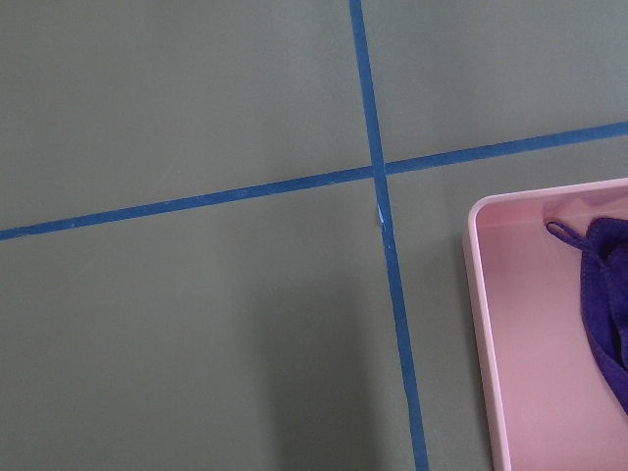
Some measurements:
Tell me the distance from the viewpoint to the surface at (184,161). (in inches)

16.3 in

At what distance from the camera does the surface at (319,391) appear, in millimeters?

377 mm

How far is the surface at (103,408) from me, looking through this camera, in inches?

16.2 in

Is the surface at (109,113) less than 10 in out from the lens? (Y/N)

N

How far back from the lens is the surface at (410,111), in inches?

14.9 in

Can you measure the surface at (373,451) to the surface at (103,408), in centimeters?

24.4 cm

